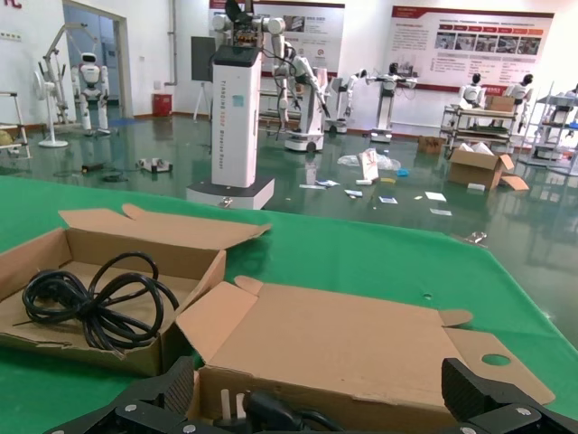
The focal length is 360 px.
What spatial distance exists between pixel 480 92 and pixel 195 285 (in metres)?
6.816

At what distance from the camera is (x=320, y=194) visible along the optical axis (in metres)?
3.518

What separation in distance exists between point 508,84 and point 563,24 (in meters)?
1.100

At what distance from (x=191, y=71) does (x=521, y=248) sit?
5.990m

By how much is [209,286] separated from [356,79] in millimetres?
6567

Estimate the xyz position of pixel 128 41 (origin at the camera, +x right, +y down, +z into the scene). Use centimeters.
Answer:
(-262.6, -288.0, 567.1)

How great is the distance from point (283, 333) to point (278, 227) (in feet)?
1.176

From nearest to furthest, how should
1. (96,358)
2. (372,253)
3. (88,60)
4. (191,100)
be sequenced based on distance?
(96,358) < (372,253) < (88,60) < (191,100)

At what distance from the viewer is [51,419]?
0.938ft

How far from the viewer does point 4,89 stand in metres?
4.266

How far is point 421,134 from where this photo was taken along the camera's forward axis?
6478 millimetres

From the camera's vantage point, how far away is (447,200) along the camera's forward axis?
369.9cm

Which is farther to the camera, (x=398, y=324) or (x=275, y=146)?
(x=275, y=146)

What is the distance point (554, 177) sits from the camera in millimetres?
5125

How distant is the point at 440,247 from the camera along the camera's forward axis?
0.674 m

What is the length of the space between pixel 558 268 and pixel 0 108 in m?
5.711

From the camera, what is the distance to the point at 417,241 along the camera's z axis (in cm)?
68.8

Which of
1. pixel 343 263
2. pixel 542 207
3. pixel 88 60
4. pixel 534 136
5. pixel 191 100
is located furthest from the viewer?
pixel 191 100

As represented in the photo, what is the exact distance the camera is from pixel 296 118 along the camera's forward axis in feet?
17.688

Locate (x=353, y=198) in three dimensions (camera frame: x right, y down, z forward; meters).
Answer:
(0.614, -0.203, 3.482)

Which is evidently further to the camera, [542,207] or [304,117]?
[304,117]

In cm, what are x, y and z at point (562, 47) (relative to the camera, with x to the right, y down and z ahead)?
(441.1, -279.0, 569.3)

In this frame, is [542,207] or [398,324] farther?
[542,207]
